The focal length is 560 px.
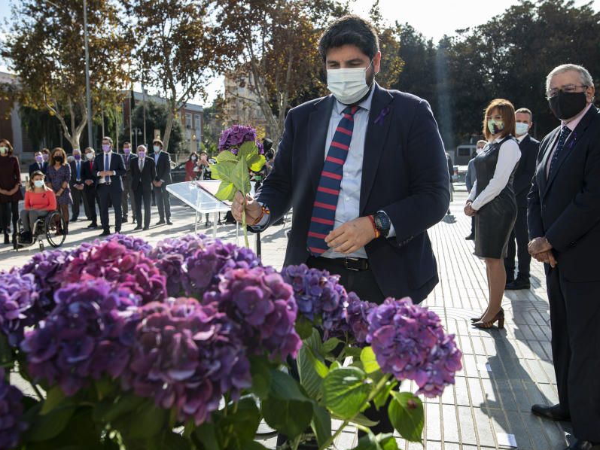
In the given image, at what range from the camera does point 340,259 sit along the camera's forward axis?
2399 mm

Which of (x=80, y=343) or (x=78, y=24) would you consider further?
(x=78, y=24)

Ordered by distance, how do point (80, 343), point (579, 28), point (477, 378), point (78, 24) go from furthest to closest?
1. point (579, 28)
2. point (78, 24)
3. point (477, 378)
4. point (80, 343)

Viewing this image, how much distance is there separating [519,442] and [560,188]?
5.00 feet

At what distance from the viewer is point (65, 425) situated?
988mm

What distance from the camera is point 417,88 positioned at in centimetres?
4259

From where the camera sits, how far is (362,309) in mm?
1391

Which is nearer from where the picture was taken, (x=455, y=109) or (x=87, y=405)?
(x=87, y=405)

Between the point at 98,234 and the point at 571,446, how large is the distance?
11.9 meters

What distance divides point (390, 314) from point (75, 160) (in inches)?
637

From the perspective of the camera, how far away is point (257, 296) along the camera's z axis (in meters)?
1.01

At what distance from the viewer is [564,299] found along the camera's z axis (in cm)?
315

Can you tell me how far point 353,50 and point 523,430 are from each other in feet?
8.61

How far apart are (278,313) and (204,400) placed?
20cm

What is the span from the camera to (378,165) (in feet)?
7.47

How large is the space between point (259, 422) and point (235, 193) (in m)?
1.12

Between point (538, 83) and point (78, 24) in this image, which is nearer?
point (78, 24)

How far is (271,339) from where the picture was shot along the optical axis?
1012 mm

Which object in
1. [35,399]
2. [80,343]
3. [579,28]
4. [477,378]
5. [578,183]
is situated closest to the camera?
[80,343]

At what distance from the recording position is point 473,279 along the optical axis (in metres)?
8.15

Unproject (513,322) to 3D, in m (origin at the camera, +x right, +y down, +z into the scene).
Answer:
(2.25, 1.03, 5.90)

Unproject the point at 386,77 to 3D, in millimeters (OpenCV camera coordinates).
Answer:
(4794, -8191, 30792)

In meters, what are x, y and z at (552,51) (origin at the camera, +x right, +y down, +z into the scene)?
(16.76, -11.49, 36.76)
